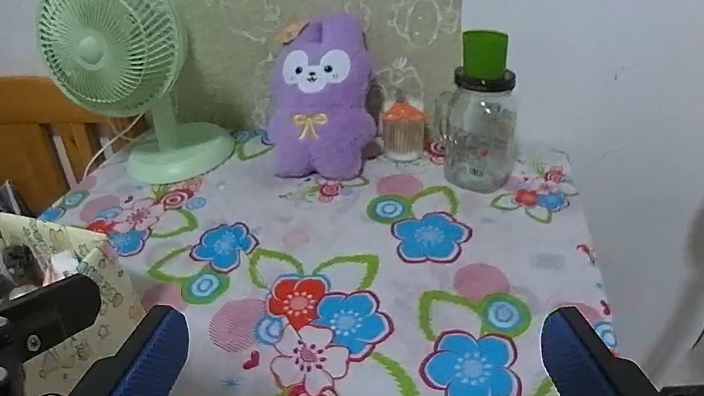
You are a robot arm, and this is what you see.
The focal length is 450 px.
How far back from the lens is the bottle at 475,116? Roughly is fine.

19 inches.

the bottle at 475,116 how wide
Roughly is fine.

4 inches.

